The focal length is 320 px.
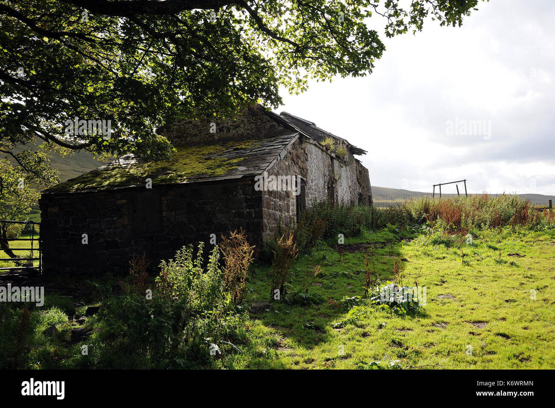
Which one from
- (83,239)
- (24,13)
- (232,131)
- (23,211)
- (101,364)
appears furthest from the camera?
(23,211)

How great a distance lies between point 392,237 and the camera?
43.2 feet

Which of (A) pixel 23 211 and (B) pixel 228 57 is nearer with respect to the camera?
(B) pixel 228 57

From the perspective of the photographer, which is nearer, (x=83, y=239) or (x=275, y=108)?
(x=275, y=108)

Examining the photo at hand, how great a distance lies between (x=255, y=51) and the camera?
998 cm

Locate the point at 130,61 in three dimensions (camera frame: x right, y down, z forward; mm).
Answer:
(-4762, -4617, 10219)

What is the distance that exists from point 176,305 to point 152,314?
0.32m

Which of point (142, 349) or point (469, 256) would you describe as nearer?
point (142, 349)

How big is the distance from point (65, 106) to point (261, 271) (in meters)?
6.90

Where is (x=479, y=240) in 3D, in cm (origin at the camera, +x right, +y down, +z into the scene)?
(695, 125, 1088)

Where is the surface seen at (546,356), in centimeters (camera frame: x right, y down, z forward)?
(305, 173, 358)

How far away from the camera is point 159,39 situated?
8219mm

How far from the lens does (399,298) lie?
5562 millimetres

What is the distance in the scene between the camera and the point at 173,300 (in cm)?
449

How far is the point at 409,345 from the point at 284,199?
25.7 feet

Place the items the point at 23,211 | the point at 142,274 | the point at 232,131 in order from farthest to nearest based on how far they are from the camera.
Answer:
the point at 23,211
the point at 232,131
the point at 142,274

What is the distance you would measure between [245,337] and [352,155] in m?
20.8

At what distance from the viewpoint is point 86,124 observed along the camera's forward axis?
383 inches

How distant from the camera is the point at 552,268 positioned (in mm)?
7391

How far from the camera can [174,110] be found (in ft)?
33.4

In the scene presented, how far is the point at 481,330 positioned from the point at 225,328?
374 cm

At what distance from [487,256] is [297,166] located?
733 centimetres

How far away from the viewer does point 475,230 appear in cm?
1215
